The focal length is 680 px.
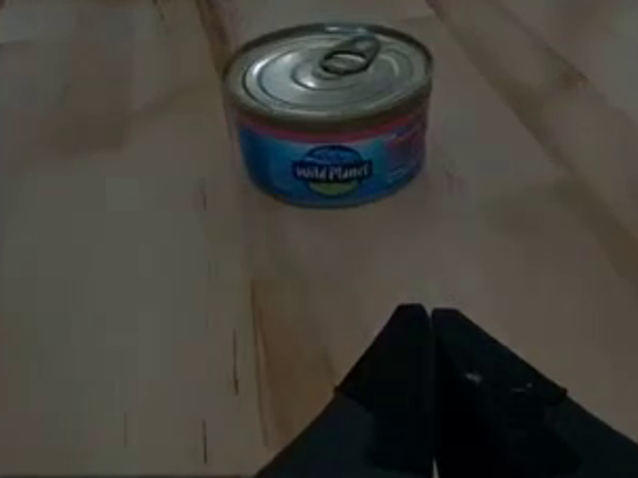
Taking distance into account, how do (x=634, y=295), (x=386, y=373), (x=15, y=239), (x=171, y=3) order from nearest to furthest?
1. (x=386, y=373)
2. (x=634, y=295)
3. (x=15, y=239)
4. (x=171, y=3)

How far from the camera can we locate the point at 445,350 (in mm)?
87

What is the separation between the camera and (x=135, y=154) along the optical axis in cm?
31.2

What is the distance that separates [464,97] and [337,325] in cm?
15.9

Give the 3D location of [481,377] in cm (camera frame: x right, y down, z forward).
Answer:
(1.9, 1.6, 7.8)

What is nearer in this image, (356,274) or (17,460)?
(17,460)

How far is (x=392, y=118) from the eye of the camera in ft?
0.819

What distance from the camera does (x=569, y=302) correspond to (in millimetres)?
217

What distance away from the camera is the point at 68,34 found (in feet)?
1.397

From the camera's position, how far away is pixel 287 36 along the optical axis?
0.288 m

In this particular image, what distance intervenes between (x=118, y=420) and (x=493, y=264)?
13.0 cm

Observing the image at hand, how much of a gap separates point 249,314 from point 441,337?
142 millimetres

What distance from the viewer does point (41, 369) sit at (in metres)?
0.217

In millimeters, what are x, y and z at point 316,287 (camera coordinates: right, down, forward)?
(0, 16, 234)

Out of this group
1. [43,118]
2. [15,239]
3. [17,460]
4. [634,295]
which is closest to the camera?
[17,460]

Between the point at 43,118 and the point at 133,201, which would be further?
the point at 43,118

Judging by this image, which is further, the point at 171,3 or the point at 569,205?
the point at 171,3

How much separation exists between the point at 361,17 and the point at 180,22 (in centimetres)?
11.3

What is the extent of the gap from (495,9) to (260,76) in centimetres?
21.1

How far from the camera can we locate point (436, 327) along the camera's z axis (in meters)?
0.096

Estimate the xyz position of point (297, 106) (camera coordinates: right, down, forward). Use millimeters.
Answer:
(-7, -48, 248)

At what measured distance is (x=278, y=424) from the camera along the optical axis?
7.58 inches

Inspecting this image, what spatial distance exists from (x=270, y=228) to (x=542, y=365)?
11.3 centimetres
